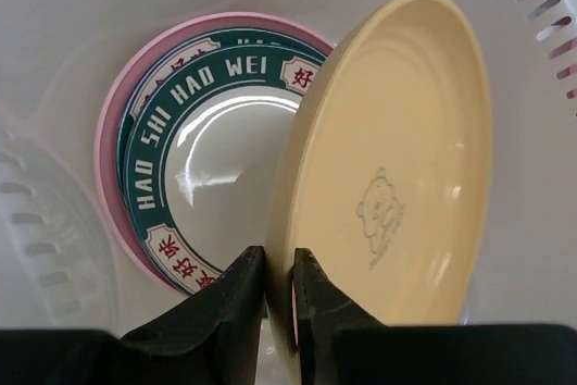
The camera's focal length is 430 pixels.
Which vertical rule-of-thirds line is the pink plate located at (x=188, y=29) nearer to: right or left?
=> left
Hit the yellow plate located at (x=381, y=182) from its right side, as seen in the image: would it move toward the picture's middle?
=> yes
